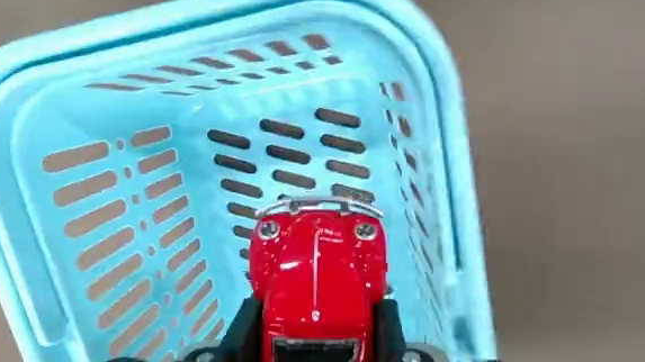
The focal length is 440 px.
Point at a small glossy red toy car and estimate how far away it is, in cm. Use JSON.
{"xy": [316, 277], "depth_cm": 13.5}
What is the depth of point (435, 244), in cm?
20.6
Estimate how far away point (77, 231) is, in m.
0.25
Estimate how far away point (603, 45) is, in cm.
33.0
